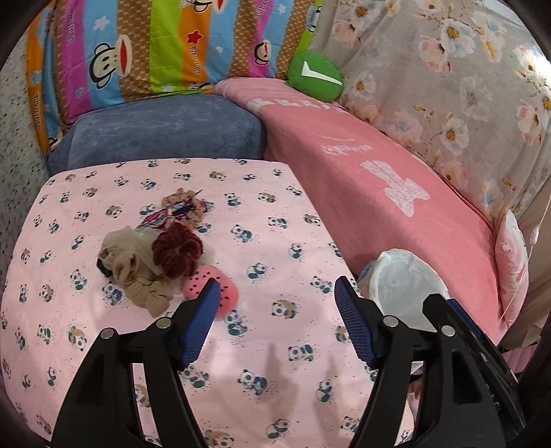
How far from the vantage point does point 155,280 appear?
221 millimetres

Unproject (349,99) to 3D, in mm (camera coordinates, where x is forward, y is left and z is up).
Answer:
(1063, -442, 750)

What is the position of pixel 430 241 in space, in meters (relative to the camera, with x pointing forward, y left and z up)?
(0.433, -0.393, -0.046)

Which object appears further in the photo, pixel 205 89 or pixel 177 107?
pixel 205 89

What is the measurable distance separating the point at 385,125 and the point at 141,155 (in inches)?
45.76

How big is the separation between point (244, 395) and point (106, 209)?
371 millimetres

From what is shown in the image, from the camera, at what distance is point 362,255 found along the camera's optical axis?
21.42 inches

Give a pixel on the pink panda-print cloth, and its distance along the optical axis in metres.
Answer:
(262, 241), 0.349 metres

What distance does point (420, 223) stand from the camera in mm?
467

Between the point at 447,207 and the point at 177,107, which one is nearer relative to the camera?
the point at 447,207

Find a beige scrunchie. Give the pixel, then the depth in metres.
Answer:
[138,272], 0.201 metres

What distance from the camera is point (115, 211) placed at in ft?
0.984

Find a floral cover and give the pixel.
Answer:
(447, 69)

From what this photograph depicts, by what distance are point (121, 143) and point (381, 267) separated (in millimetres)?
714

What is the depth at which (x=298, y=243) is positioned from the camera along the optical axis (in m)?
0.369

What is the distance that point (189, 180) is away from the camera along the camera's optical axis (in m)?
0.398

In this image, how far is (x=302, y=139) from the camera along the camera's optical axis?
2.040 feet

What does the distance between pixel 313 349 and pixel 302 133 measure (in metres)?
0.598

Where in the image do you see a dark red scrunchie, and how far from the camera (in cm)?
[177, 253], 22.2 cm

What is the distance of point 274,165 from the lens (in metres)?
0.529

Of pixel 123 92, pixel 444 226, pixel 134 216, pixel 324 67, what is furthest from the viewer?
pixel 324 67

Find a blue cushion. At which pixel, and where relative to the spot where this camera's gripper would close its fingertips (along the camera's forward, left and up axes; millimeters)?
(165, 131), offset (410, 337, 317)
